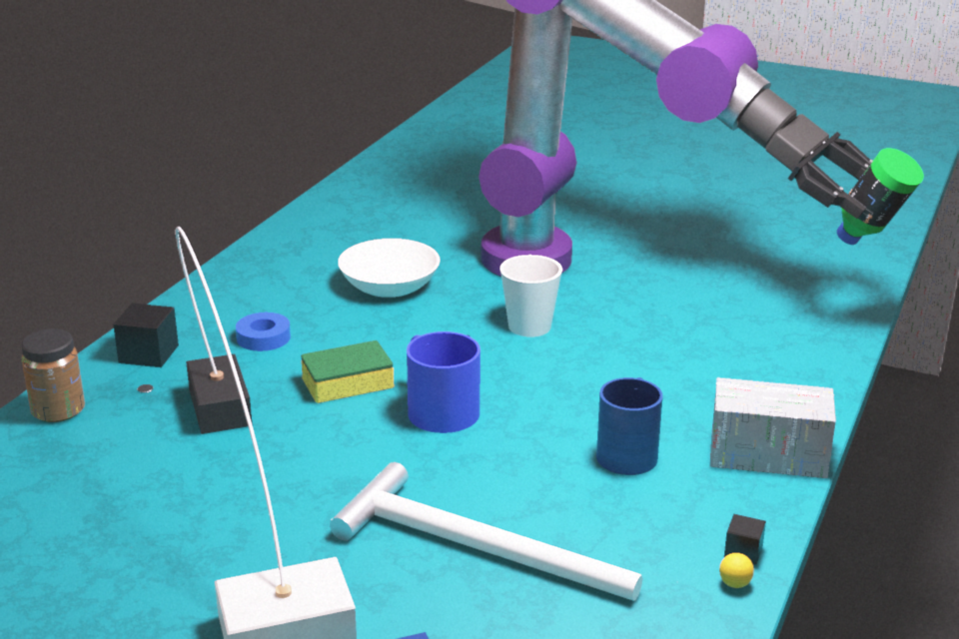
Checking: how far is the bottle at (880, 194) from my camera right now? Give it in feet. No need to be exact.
5 ft
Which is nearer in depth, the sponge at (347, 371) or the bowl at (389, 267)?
the sponge
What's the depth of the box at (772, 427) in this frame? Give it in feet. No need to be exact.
5 ft
